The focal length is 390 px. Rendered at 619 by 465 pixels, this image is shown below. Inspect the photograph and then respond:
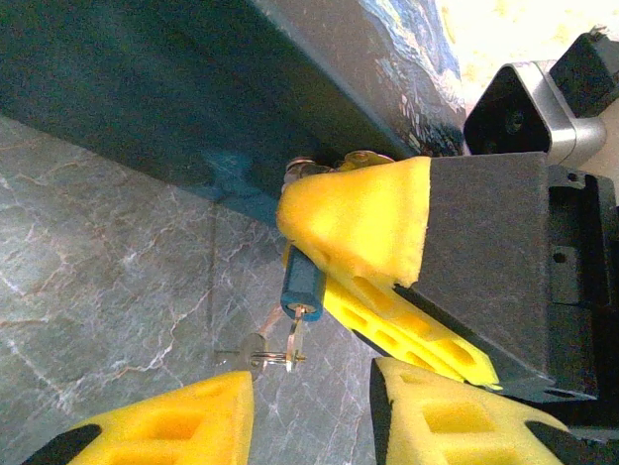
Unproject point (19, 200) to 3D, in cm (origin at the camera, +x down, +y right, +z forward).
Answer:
(-0.8, -7.2, 9.5)

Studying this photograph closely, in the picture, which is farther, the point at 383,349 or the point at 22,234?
the point at 383,349

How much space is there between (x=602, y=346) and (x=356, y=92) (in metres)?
0.081

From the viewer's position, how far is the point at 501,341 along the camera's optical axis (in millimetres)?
77

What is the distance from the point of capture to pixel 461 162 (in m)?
0.097

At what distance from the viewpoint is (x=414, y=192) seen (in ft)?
0.306

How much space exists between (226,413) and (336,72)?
0.070 meters

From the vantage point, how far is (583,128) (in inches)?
5.11

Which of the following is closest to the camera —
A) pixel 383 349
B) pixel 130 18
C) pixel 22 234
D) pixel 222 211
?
pixel 130 18

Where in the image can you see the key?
(279, 355)

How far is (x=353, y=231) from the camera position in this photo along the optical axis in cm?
9.2

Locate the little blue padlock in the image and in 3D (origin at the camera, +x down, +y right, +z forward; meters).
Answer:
(303, 286), at (0.014, -0.001, 0.098)

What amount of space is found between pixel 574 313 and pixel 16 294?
13.1cm

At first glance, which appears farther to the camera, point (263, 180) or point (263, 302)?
point (263, 302)

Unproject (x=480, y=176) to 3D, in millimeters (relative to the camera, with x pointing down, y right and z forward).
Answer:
(-13, 41, 94)

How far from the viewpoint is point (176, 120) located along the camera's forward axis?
0.098 meters

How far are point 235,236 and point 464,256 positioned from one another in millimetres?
93

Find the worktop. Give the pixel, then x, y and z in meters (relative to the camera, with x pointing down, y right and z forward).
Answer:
[92, 284], at (0.014, -0.059, 0.106)

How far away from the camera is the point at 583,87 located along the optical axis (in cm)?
13.0

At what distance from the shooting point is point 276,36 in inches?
2.74
